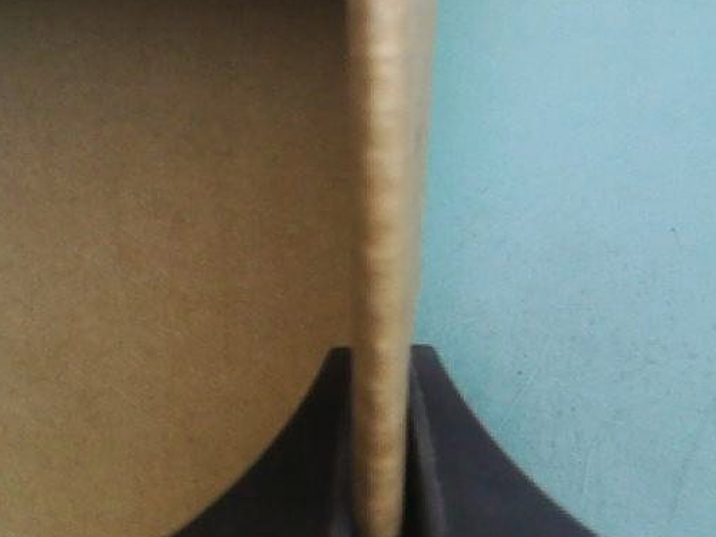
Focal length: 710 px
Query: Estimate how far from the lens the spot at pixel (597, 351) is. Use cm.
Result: 37.7 cm
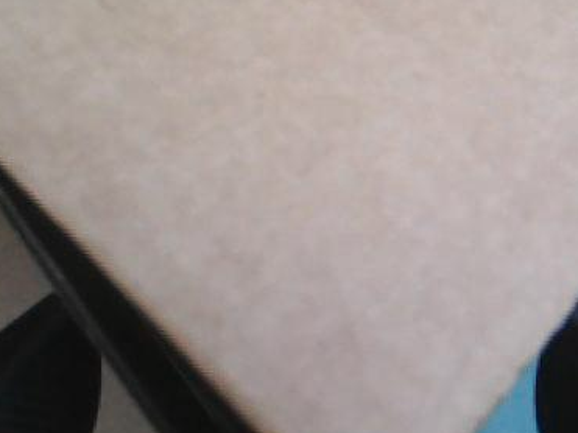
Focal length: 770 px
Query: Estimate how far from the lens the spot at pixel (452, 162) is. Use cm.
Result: 8.7 cm
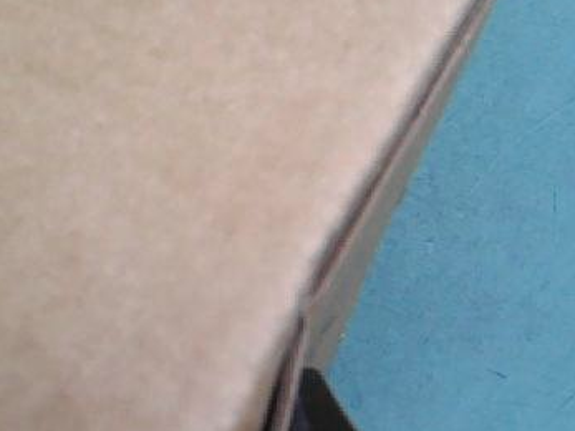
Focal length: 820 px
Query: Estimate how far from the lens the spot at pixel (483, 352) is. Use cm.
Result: 27.9 cm
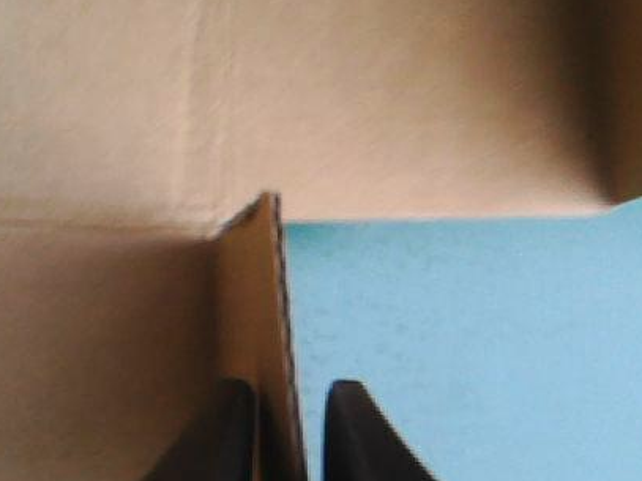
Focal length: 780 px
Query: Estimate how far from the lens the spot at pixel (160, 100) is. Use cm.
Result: 21.1 cm
